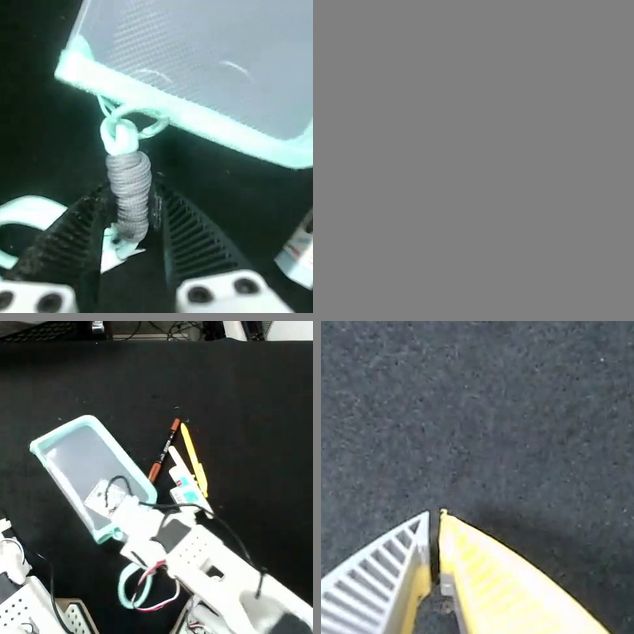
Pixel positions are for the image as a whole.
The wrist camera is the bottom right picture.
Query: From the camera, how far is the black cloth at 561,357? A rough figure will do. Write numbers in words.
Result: Seventeen centimetres
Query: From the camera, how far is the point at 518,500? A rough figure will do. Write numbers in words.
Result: Seventeen centimetres
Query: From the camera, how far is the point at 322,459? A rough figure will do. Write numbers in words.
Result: Nineteen centimetres
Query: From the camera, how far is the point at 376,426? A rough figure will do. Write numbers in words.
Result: Eighteen centimetres
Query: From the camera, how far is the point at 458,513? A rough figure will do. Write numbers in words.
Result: Seventeen centimetres
